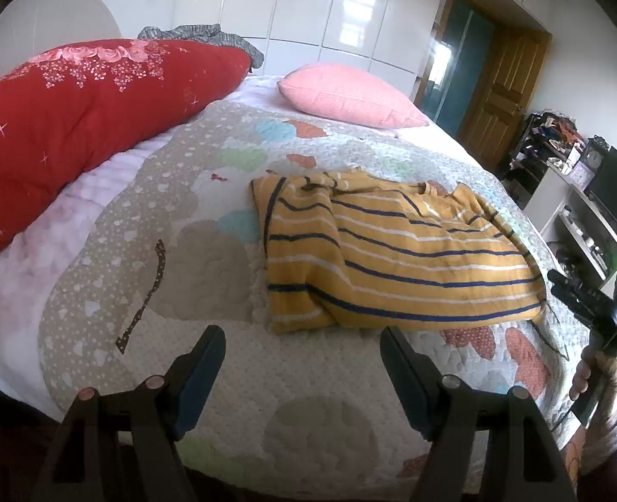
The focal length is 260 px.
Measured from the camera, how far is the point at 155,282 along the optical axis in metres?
0.199

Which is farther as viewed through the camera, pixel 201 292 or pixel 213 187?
pixel 213 187

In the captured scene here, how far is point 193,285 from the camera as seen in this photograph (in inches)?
8.13

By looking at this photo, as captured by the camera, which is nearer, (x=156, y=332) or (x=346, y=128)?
(x=156, y=332)

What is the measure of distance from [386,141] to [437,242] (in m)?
0.414

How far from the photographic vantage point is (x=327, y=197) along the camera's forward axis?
0.804 feet

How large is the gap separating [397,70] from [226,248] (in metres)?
2.298

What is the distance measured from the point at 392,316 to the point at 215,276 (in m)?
0.156

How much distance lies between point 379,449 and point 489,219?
0.377 metres

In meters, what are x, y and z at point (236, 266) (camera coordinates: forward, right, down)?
(0.234, -0.067, 0.014)

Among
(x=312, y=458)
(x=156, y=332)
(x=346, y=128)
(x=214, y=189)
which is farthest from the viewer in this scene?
(x=346, y=128)

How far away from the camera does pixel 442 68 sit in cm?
226.6

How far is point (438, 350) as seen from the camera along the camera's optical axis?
207 millimetres

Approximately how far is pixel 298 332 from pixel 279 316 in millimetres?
25

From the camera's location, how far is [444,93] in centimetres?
249.5

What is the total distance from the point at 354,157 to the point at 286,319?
39.3cm

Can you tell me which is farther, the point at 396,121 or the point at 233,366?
the point at 396,121

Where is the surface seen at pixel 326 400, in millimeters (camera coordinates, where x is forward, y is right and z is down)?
(164, 14, 107)

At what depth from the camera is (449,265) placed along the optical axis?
247 mm

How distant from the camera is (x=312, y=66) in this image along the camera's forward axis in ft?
1.914

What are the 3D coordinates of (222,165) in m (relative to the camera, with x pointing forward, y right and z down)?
(0.362, -0.129, -0.130)

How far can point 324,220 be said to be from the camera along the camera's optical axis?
21.4 centimetres

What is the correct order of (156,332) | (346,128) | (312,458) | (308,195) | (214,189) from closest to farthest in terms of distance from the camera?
(312,458)
(156,332)
(308,195)
(214,189)
(346,128)
